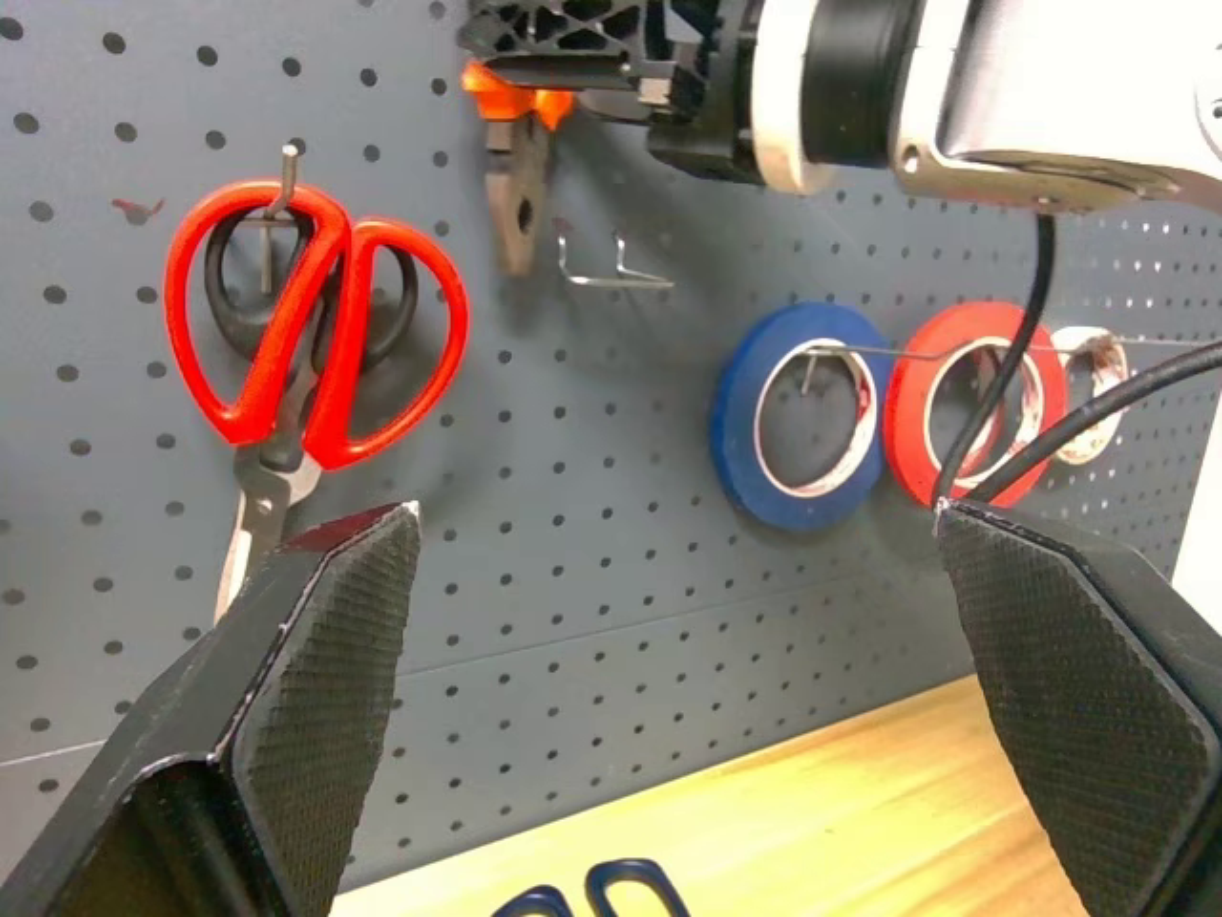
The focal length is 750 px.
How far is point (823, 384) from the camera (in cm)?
37.8
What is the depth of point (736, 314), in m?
0.342
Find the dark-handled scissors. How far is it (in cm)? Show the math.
Location: (287, 449)
Opposite edges: (198, 405), (458, 362)
Size in the image = √((458 − 198)² + (405 − 362)²) = 264 px
True size ≈ 8.0 cm
Depth = focal length × true size / size in the image = 750 × 8.0 / 264 = 22.7 cm
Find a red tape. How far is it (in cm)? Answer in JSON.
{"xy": [969, 325], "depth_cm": 38.6}
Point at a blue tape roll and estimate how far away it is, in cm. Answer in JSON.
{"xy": [787, 329], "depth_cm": 34.7}
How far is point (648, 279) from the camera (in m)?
0.311
